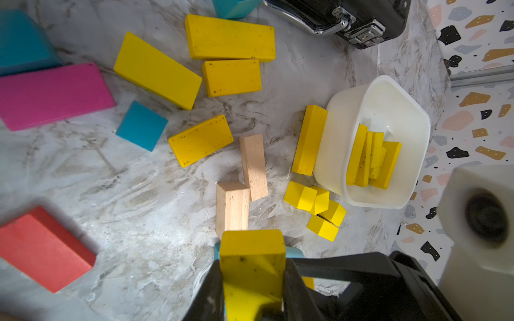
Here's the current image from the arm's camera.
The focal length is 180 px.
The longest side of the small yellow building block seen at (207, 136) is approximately 6cm.
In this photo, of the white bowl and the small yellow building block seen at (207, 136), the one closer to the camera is the small yellow building block.
